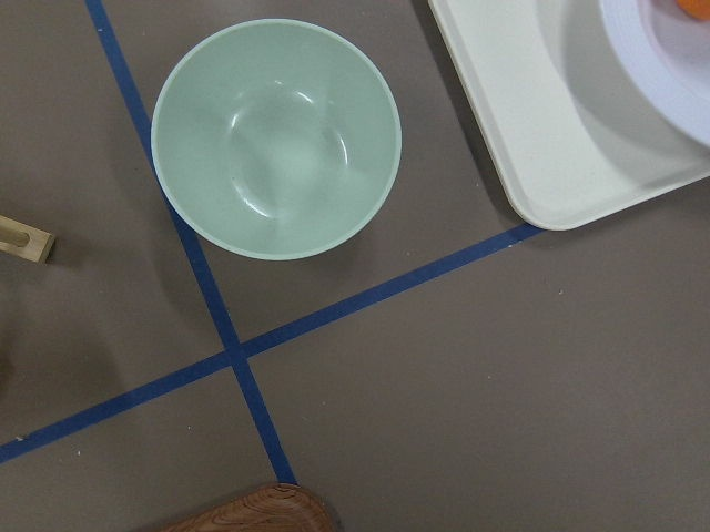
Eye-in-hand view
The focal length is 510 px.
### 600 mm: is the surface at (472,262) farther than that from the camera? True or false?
False

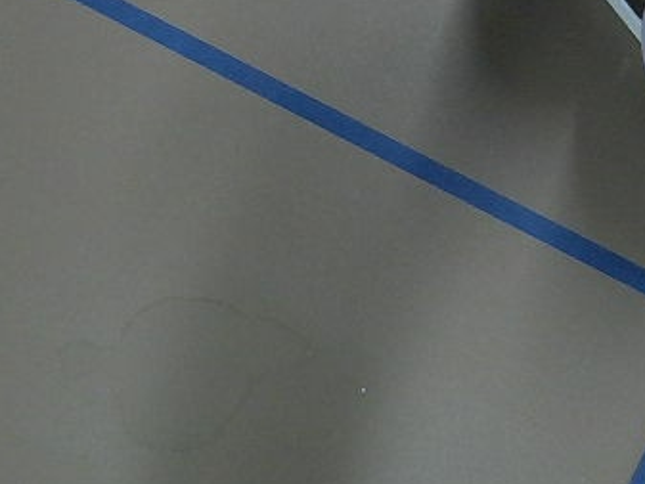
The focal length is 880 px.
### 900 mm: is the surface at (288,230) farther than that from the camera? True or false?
False

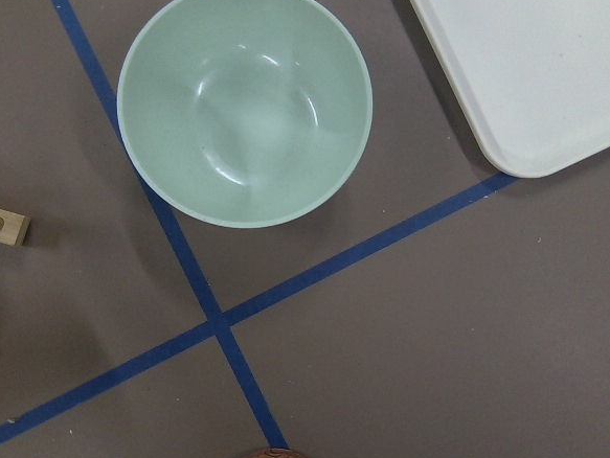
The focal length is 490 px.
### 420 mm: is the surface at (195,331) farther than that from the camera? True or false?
False

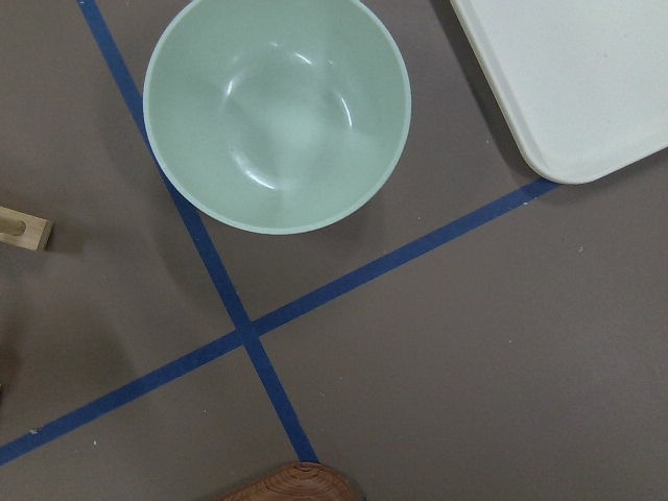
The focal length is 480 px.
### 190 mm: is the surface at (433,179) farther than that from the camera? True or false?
True

